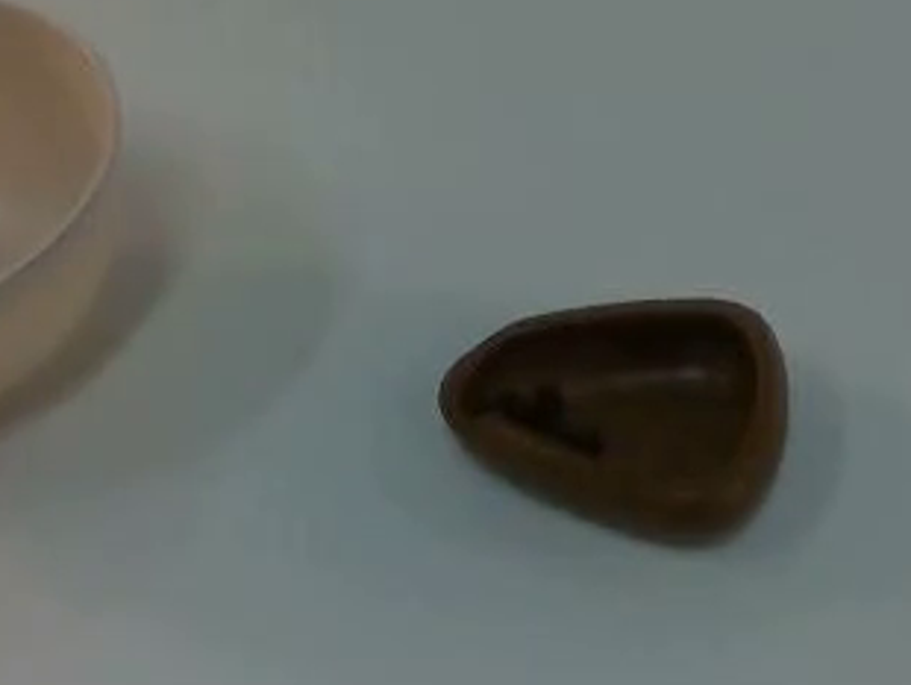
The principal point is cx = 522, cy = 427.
Question: Report x, y, z in mm for the cup, relative to the camera, with axes x right, y up, z backward.
Answer: 30, 3, -497

